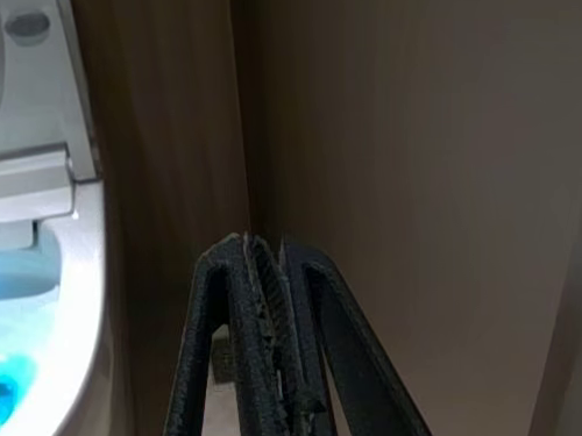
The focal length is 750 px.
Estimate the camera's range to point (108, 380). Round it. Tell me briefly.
Roughly 67 centimeters from the viewpoint.
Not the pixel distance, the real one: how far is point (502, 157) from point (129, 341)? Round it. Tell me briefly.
97 centimeters or so.
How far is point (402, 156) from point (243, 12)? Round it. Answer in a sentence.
They're about 64 centimeters apart.
